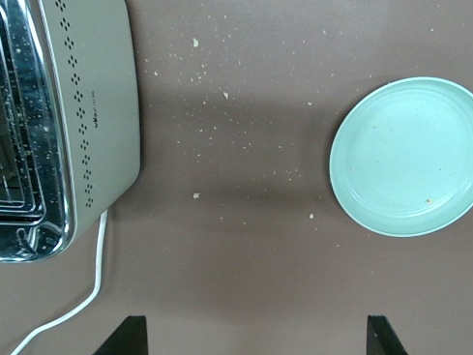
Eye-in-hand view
A person stands in front of the camera, facing it. Which of their hands, left or right, is nearer to the toaster?
Answer: Right
In a horizontally flipped, selfie-style version of this photo, is the crumb-dotted blue plate @ (415, 149) on the left or right?
Answer: Left
